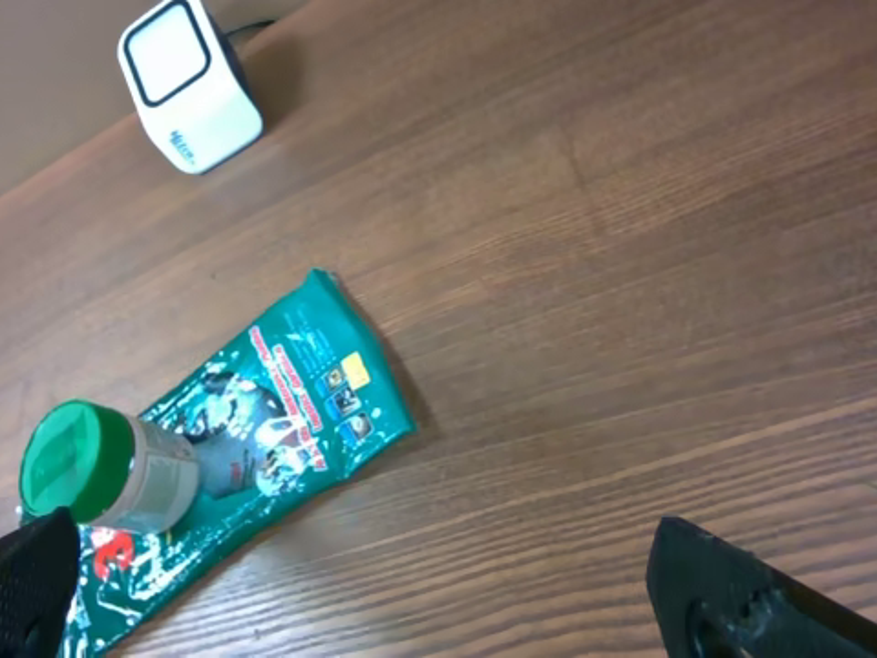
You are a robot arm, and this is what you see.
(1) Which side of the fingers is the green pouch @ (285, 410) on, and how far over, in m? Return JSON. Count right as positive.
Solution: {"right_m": -0.049}
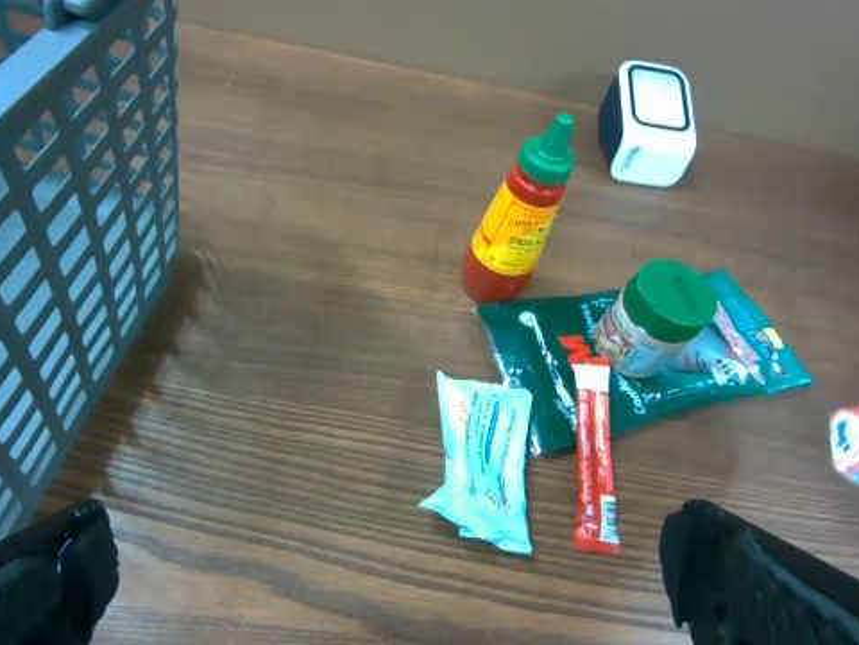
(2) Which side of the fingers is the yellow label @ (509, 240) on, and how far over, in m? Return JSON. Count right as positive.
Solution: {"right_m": 0.089}
